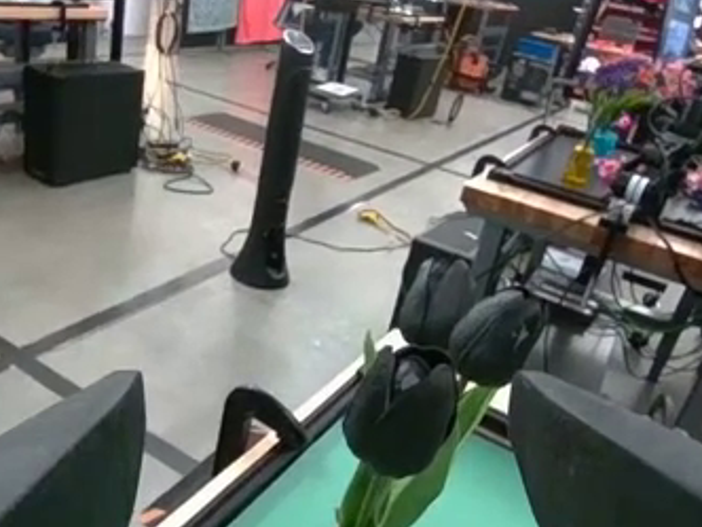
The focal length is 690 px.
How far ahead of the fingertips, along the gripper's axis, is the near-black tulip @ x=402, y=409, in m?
Approximately 0.097 m.
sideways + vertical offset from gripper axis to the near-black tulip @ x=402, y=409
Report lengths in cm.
Right: 3.1 cm, then down: 5.7 cm.
